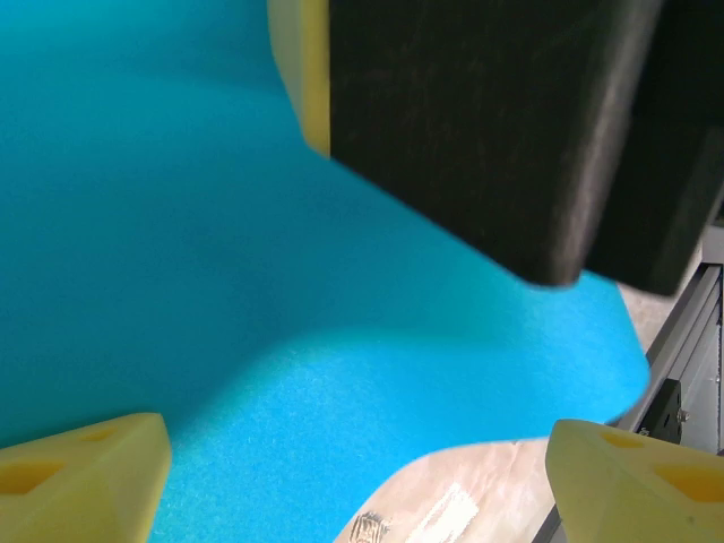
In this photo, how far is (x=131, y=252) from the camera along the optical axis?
90mm

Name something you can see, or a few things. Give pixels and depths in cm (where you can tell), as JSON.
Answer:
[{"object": "grey metal rail", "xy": [684, 372], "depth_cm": 43.5}, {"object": "marbled table", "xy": [475, 498], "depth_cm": 18.8}, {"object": "black block", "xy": [487, 126]}]

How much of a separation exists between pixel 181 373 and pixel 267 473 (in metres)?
0.038

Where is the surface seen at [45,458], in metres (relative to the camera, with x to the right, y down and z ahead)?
(-0.049, 0.029, 0.070)

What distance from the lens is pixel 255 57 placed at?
106 mm

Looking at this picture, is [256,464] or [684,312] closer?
[256,464]

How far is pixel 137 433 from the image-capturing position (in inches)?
3.21

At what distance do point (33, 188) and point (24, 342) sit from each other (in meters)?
0.028

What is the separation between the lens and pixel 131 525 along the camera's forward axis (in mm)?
80

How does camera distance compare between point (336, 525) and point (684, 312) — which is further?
point (684, 312)

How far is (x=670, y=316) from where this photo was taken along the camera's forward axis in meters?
0.392

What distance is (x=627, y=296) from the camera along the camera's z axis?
0.985 feet

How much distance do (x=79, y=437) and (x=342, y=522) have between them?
0.086m

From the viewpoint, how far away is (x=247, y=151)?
0.352 feet

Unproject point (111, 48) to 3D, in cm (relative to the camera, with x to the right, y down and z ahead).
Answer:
(-4.7, -4.4, 8.4)

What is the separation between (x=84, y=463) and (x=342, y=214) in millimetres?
84

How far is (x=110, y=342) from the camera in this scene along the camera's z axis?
0.090 metres

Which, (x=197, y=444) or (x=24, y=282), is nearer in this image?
(x=24, y=282)
